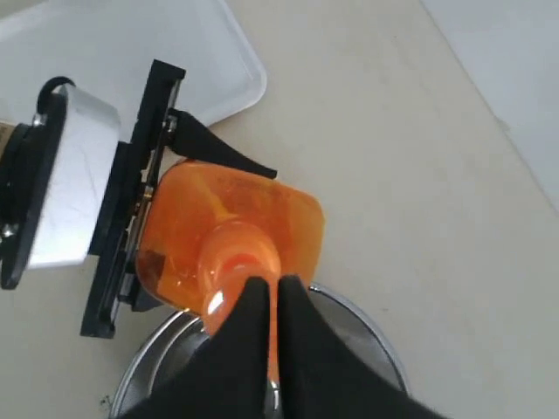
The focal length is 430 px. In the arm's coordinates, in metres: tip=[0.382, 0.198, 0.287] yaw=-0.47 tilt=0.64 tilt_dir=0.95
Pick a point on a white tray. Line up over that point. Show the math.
White tray: at (103, 44)
Spot straight below the gripper: (239, 309)
Error right in the picture ≈ -0.134 m
Error up in the picture ≈ 0.238 m
Picture right, in the arm's axes = (cos(yaw), sin(yaw)) = (cos(-0.47), sin(-0.47)) = (0.892, -0.453)
Picture up, in the arm's axes = (-sin(yaw), cos(yaw)) = (0.453, 0.892)
Move = error right × picture right + error up × picture up = -0.134 × (0.892, -0.453) + 0.238 × (0.453, 0.892) = (-0.012, 0.273) m
Target = tip + move = (0.382, 0.198) + (-0.012, 0.273) = (0.370, 0.471) m
Distance to move = √((-0.012)² + 0.273²) = 0.273 m
Lined up already (within 0.02 m)? 0.273 ≥ 0.02, so no
